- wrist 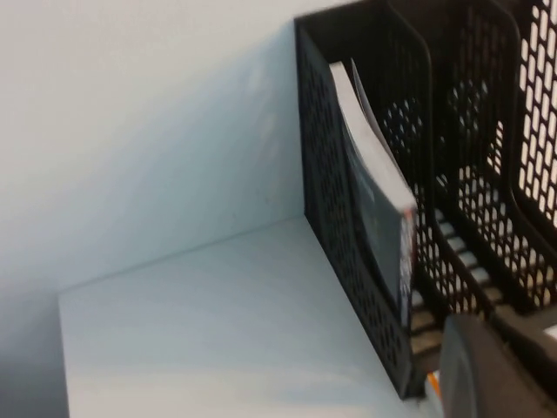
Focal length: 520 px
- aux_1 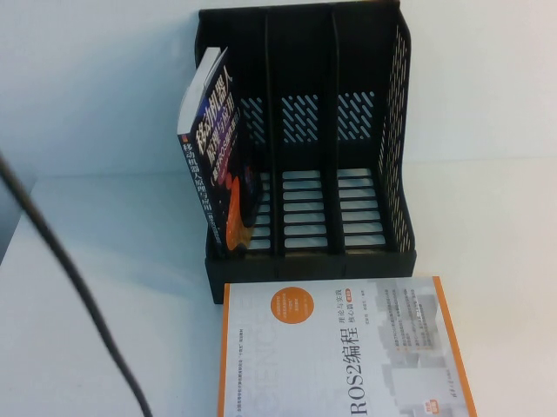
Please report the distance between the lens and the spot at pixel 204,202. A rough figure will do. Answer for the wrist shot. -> 643 millimeters
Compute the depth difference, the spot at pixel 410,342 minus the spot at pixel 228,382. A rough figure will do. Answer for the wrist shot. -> -95 millimeters
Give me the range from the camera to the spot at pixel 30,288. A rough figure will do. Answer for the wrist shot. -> 649 millimeters
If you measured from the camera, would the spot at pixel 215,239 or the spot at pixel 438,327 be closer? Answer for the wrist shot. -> the spot at pixel 438,327
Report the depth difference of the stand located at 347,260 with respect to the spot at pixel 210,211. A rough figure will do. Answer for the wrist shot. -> -87 millimeters
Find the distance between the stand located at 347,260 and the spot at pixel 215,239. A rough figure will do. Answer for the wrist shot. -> 202 millimeters
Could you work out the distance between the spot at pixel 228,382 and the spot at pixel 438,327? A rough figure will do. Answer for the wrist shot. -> 227 millimeters
